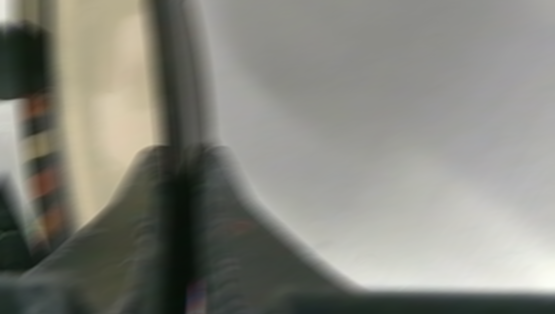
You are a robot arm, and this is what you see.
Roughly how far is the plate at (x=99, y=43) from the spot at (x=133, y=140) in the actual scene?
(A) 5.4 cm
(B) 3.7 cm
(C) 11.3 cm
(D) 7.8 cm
(B) 3.7 cm
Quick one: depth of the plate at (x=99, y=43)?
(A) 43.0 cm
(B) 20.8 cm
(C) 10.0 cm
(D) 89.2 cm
(B) 20.8 cm
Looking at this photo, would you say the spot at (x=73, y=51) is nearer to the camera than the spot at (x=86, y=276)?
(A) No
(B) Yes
(A) No
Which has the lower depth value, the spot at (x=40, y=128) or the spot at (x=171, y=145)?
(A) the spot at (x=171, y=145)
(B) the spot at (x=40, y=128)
(A) the spot at (x=171, y=145)
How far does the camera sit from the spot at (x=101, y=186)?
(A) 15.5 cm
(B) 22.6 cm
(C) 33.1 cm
(B) 22.6 cm
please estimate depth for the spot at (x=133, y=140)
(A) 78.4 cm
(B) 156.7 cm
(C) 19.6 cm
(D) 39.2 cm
(C) 19.6 cm
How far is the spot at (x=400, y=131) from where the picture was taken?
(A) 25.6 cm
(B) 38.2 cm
(A) 25.6 cm
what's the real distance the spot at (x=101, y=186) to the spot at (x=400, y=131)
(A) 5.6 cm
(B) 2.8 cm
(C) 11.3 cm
(C) 11.3 cm
